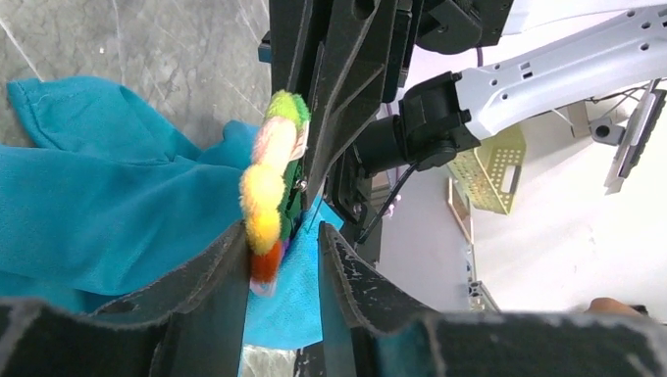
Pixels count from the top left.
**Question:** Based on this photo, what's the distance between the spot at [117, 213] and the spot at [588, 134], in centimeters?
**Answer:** 93.0 centimeters

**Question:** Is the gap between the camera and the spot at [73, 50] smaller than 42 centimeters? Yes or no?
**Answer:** Yes

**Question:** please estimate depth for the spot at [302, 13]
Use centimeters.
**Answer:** 16.1 centimeters

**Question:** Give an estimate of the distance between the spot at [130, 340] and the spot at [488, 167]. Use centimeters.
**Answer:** 117.1 centimeters

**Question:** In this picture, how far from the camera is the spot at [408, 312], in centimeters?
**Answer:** 7.4 centimeters

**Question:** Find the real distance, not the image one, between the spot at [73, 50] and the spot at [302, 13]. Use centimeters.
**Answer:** 16.6 centimeters

